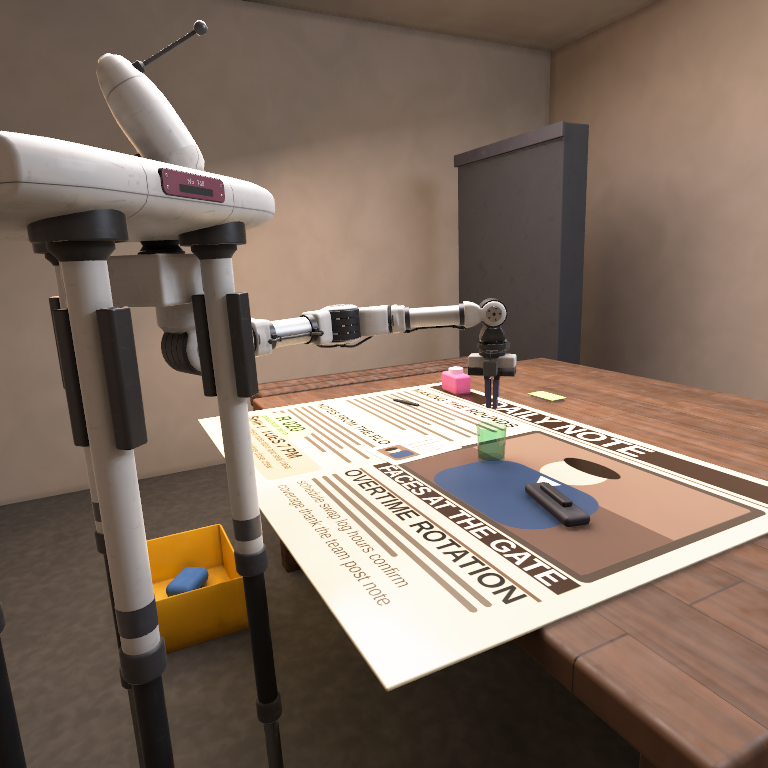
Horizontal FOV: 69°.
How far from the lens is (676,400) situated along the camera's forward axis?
195.4 centimetres

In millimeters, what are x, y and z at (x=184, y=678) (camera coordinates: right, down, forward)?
(-615, 908, 1727)

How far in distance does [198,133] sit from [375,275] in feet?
4.510

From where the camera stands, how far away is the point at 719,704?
64.8 centimetres

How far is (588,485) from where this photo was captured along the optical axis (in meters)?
1.255

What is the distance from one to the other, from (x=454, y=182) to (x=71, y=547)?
10.668 ft

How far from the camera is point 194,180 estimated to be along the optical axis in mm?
729

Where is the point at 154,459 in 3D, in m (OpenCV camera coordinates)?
(-1.392, 0.458, 3.397)

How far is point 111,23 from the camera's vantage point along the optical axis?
9.561 feet

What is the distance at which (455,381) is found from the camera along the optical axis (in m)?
2.100

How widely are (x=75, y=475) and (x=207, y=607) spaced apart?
1804mm

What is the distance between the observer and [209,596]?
186.5 centimetres

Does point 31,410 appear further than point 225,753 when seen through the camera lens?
Yes

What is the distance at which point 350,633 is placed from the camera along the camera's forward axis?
30.96 inches

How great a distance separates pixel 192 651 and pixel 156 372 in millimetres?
1889

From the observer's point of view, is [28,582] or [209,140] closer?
[28,582]

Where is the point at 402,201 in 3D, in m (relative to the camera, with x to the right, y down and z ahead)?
(0.127, -1.251, 3.839)

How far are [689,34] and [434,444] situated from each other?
3.196 metres

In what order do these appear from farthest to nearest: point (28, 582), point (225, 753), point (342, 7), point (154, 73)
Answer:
point (342, 7) → point (154, 73) → point (28, 582) → point (225, 753)

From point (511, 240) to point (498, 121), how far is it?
1.470 metres

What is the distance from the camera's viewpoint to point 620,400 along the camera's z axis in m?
1.982

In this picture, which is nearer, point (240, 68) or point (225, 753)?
point (225, 753)

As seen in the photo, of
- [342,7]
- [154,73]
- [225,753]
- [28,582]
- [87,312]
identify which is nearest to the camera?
[87,312]
